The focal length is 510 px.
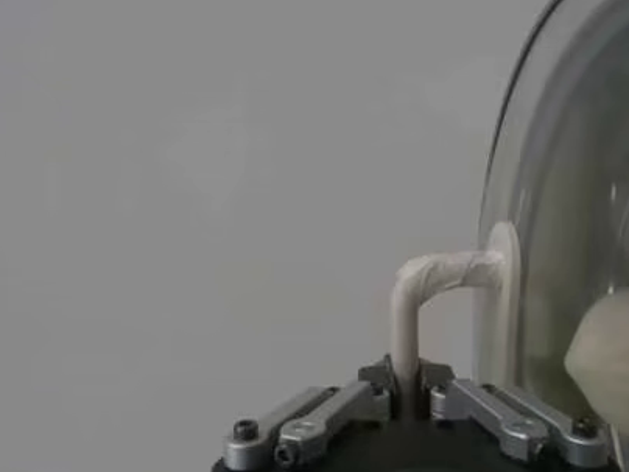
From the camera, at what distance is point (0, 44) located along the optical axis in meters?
0.498

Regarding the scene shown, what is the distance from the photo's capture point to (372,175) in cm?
47.4

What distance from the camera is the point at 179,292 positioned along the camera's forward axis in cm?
48.6

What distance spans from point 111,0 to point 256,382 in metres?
0.372

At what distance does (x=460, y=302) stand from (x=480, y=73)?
215 millimetres

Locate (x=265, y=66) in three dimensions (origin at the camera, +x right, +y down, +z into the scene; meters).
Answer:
(-0.043, -0.155, 0.483)

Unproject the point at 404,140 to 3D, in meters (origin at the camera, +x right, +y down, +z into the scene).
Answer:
(0.084, -0.088, 0.471)

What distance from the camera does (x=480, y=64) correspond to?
0.466 m

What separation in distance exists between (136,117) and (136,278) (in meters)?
0.146

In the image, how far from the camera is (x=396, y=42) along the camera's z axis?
0.473 meters

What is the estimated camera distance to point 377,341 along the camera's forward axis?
0.474 meters

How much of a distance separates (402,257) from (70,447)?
35.2 cm

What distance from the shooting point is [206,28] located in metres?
0.488

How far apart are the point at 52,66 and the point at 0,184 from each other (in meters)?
0.117

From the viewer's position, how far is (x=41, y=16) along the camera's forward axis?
495mm

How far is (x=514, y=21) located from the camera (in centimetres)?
46.3

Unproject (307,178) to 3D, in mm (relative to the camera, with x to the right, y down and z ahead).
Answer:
(-5, -53, 479)

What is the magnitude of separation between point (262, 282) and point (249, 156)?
0.382 feet
